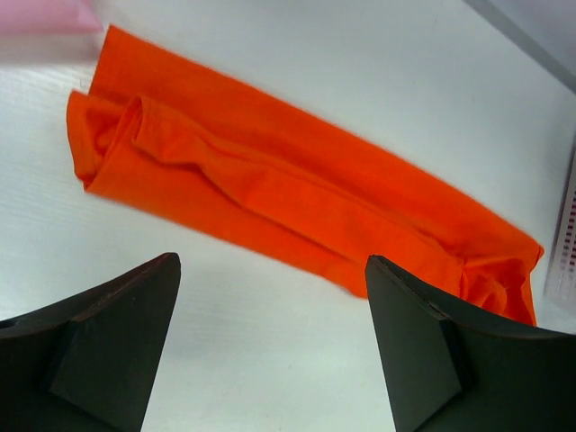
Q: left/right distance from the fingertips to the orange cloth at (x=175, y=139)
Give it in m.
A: Close to 0.066 m left.
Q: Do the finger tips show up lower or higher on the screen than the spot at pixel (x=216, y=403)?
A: In the photo, the finger tips appear higher than the spot at pixel (x=216, y=403).
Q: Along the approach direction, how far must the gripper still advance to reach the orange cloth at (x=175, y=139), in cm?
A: Estimated 10.3 cm.
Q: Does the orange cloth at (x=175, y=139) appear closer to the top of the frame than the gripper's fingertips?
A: Yes.
